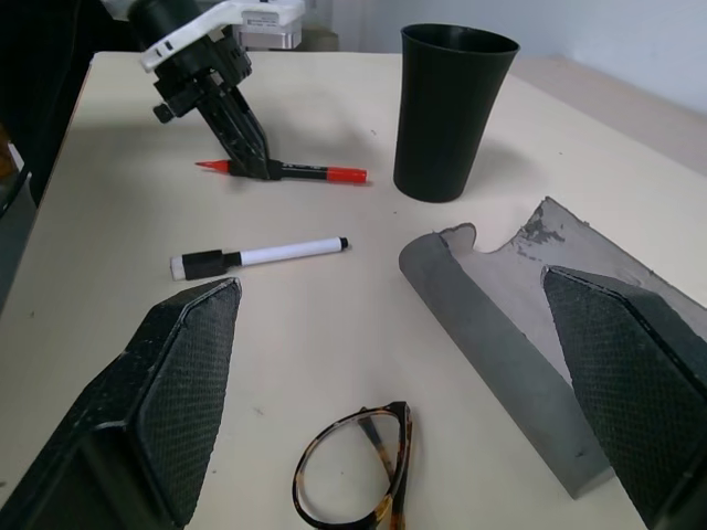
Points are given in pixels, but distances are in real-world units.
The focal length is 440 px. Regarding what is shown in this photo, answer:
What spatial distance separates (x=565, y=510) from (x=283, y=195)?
0.877ft

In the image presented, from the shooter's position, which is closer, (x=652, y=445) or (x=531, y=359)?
(x=652, y=445)

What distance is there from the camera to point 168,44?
0.290 meters

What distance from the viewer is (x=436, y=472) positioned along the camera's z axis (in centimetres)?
18.2

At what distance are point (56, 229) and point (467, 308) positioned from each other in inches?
10.79

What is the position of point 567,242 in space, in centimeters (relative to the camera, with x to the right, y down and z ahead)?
(14.0, -1.4, 27.7)

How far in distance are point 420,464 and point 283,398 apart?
0.068 meters

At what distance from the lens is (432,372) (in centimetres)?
22.1

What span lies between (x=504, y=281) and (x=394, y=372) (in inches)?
4.10

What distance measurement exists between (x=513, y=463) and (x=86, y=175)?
36.3 cm

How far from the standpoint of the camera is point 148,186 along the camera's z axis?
13.41 inches

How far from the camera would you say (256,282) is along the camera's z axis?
26.6 centimetres

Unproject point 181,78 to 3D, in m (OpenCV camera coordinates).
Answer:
(-0.118, -0.131, 0.306)

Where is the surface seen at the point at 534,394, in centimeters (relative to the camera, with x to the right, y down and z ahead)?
(8.2, 5.8, 19.2)

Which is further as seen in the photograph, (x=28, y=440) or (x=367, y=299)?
(x=367, y=299)

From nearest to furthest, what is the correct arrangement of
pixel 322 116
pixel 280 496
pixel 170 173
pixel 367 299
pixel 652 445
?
1. pixel 652 445
2. pixel 280 496
3. pixel 367 299
4. pixel 170 173
5. pixel 322 116

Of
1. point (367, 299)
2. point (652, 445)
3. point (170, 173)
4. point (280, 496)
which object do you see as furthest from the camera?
point (170, 173)

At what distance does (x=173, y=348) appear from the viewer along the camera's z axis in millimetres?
67

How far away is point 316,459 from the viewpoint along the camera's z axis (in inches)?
7.21

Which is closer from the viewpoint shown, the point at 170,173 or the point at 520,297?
the point at 520,297

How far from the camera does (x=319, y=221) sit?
12.56 inches

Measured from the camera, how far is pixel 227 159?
1.186 feet

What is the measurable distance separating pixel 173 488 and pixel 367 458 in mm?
135
